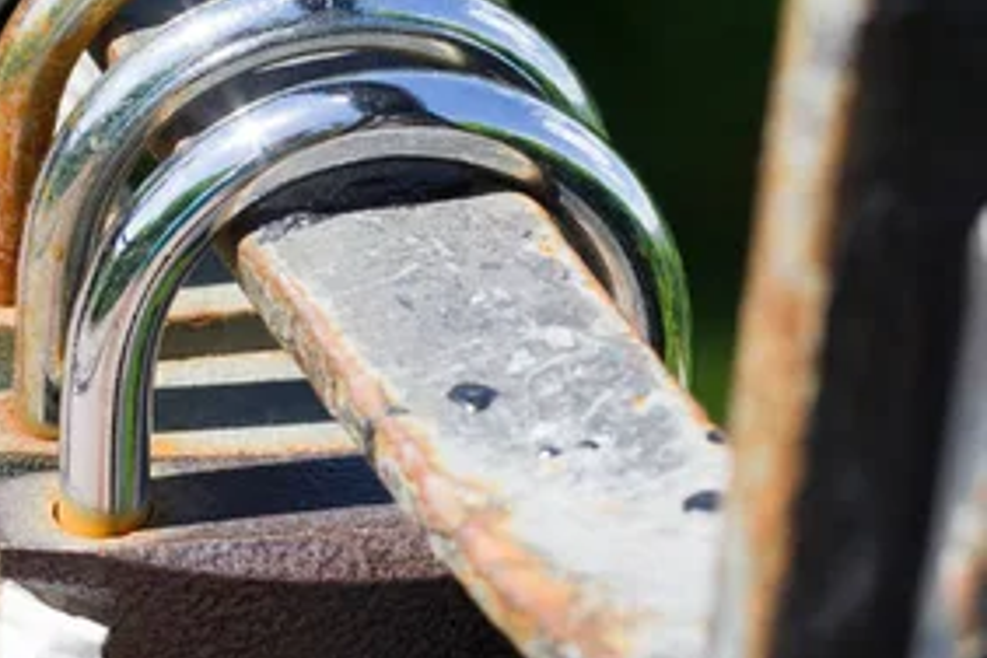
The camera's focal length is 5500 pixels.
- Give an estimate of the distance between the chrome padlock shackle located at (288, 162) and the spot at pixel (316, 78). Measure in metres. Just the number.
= 0.013
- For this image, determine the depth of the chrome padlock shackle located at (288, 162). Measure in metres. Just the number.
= 0.465
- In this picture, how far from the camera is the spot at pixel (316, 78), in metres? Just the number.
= 0.476
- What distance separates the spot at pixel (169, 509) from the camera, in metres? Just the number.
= 0.476
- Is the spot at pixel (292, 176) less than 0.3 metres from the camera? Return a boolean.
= False
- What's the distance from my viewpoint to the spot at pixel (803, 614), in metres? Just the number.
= 0.369
